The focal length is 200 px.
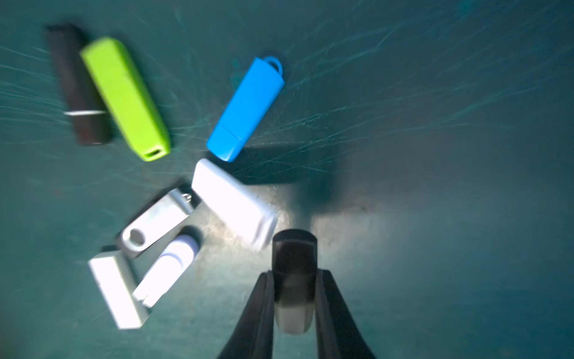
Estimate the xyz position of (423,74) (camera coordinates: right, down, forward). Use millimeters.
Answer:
(69, -49, 101)

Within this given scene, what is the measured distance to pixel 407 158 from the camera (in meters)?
0.113

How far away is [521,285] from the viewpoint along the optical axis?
0.428ft

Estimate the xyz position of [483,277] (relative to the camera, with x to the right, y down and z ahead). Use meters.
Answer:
(0.123, 0.057, 0.130)

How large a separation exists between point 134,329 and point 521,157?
279 mm

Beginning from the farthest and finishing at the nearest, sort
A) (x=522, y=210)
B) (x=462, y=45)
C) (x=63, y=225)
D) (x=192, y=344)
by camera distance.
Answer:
1. (x=192, y=344)
2. (x=63, y=225)
3. (x=522, y=210)
4. (x=462, y=45)

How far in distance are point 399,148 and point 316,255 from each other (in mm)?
72

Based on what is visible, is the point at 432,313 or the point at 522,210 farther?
the point at 432,313

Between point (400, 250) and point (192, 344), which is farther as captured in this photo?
point (192, 344)

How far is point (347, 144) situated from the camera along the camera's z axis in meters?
0.113

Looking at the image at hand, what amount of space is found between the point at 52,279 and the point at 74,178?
0.279 feet

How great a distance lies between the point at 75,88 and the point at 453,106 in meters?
0.199

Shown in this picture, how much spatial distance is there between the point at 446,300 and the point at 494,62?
0.435 ft

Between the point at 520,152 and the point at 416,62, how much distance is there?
0.073m

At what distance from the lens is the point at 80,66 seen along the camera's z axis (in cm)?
10.4

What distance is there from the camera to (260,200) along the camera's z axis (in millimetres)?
122

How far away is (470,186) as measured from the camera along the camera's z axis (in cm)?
11.5

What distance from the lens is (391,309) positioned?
141 mm

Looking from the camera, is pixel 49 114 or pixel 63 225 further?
pixel 63 225

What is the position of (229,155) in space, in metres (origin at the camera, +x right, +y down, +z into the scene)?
(-0.032, -0.013, 0.111)

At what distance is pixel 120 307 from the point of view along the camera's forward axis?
15.1cm

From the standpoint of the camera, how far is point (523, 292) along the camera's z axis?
0.431 ft

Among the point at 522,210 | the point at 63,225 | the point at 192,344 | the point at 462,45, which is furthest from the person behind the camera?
the point at 192,344
